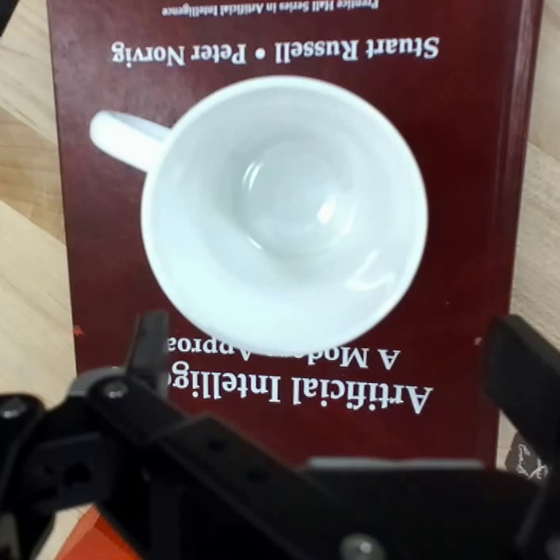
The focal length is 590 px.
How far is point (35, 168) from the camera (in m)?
0.304
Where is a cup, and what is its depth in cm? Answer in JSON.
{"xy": [283, 203], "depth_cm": 24.7}
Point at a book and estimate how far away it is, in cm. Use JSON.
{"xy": [425, 48], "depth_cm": 22.8}
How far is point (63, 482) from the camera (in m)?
0.113
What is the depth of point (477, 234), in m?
0.240
